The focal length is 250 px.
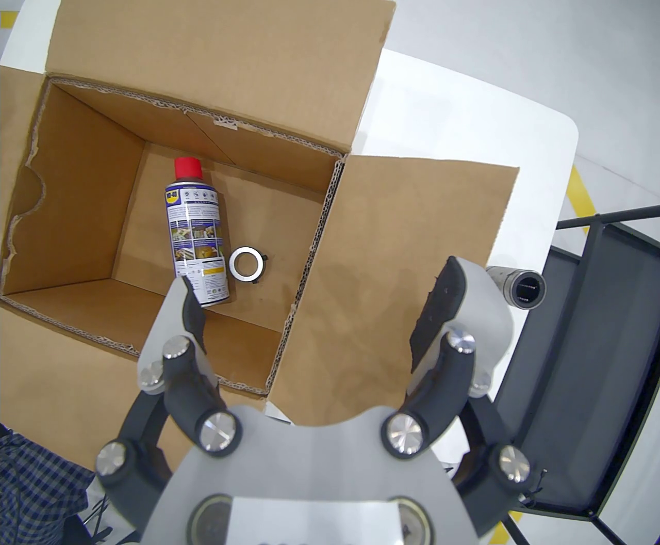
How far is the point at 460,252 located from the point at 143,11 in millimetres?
316

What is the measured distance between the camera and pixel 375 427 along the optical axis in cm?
5.9

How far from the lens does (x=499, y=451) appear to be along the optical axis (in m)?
0.063

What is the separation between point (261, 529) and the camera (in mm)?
41

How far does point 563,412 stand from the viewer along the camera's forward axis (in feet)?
2.009

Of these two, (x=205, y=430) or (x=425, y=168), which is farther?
(x=425, y=168)

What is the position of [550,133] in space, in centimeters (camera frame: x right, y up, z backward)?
(36.2, 20.6, -36.0)

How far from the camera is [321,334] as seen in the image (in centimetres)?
20.4

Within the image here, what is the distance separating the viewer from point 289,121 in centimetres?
19.9

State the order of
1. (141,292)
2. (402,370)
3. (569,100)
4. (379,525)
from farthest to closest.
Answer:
(569,100) > (141,292) > (402,370) > (379,525)

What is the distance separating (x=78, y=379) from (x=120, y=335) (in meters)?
0.051

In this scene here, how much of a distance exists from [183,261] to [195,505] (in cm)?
30.3

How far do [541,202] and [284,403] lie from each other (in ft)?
1.516

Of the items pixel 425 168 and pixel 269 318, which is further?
pixel 269 318

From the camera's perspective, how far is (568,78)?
1.019m

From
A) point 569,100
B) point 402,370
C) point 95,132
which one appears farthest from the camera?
point 569,100

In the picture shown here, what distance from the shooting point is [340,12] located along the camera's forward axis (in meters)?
0.180

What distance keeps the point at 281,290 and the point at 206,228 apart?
0.444 feet

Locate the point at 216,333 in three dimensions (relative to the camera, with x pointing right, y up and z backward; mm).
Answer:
(-136, -89, -311)

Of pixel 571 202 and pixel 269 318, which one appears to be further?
pixel 571 202

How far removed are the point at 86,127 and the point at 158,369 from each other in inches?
13.55

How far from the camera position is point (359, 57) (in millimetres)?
187

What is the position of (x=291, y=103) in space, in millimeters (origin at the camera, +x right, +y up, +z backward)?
(-26, 129, -196)
